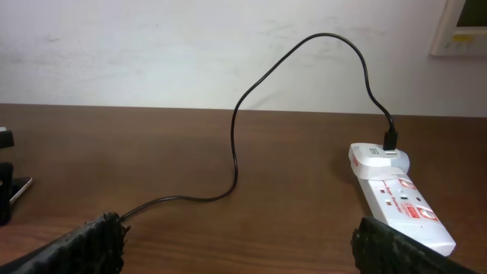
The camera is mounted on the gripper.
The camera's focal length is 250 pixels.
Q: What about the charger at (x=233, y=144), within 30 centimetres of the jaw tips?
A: no
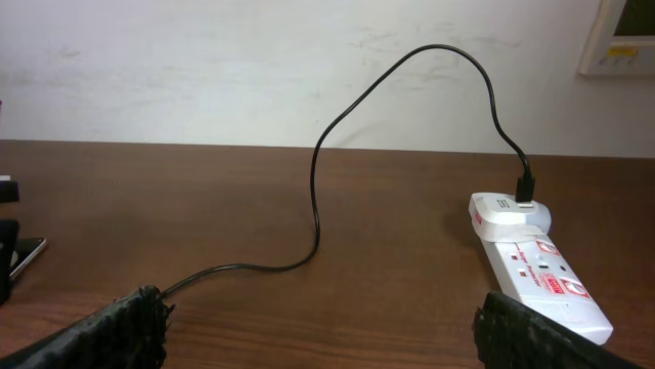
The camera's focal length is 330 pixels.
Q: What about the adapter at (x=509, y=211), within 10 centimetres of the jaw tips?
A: no
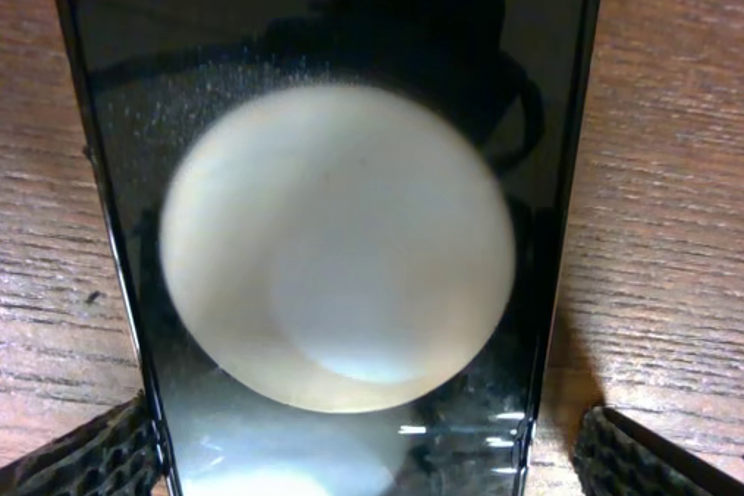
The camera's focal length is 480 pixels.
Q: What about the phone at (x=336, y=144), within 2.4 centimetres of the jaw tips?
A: no
